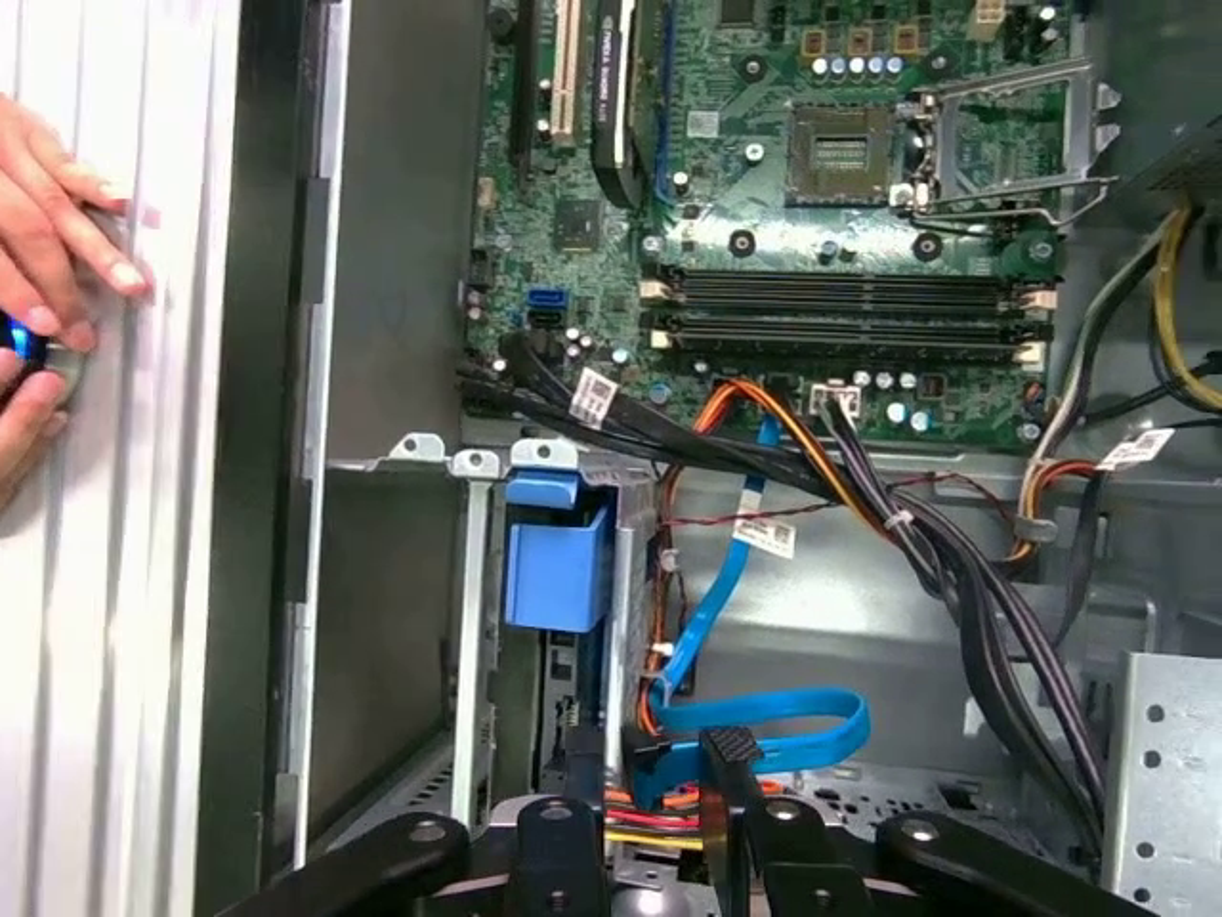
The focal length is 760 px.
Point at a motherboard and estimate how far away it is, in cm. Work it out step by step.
Pixel: (808, 199)
Edges: (477, 181), (1060, 231)
Size in the image = sqrt((1060 - 477)^2 + (231 - 181)^2) = 585 px
True size: about 24.6 cm
Distance from the camera = focal length * true size / size in the image = 760 * 24.6 / 585 = 32.0 cm
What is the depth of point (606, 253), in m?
0.334
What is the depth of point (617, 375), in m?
0.332
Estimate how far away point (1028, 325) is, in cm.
29.2
